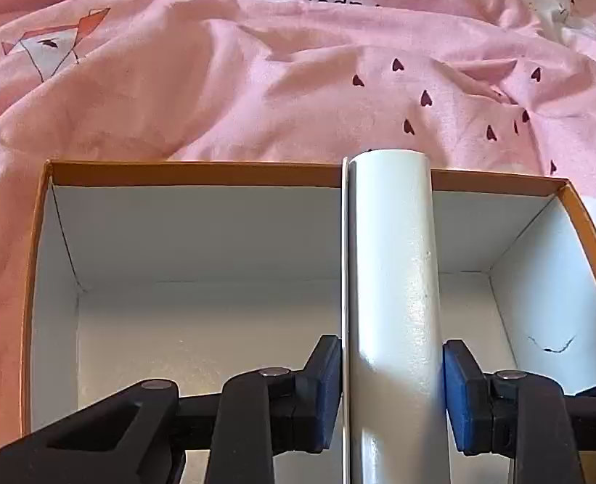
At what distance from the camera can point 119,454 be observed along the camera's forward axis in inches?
2.89

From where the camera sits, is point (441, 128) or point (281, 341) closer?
point (281, 341)

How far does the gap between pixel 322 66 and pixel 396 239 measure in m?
0.31

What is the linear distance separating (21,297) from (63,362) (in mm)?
61

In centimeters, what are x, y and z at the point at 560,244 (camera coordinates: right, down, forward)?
(16.3, 0.2, 31.2)

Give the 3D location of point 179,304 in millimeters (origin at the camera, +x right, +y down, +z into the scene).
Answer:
(-74, 38, 331)

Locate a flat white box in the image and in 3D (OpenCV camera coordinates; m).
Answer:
[393,288], at (0.026, 0.013, 0.148)

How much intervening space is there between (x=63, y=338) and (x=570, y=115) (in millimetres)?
449

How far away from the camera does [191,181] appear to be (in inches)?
10.04

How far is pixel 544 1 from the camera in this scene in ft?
1.98

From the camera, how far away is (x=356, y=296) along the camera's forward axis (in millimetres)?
151

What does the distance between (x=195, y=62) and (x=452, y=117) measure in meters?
0.21

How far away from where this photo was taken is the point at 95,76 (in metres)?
0.36

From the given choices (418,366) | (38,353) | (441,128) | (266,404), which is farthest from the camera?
(441,128)

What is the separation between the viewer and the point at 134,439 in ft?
0.26

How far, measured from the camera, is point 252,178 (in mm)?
261

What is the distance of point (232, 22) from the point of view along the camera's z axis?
0.46 meters

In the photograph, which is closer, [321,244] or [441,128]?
[321,244]
